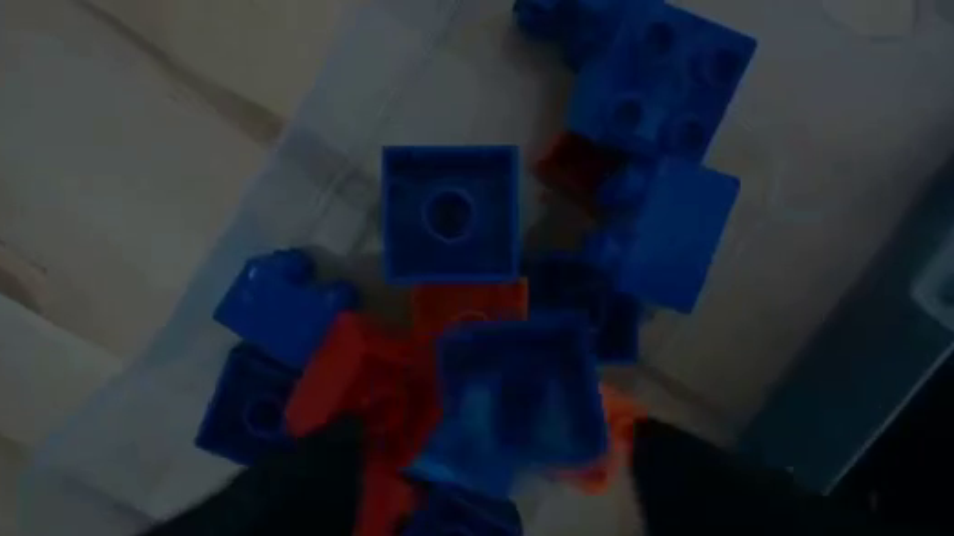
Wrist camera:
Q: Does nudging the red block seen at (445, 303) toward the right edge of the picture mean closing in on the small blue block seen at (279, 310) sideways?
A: No.
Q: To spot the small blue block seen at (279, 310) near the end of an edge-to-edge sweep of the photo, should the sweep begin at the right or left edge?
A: Right.
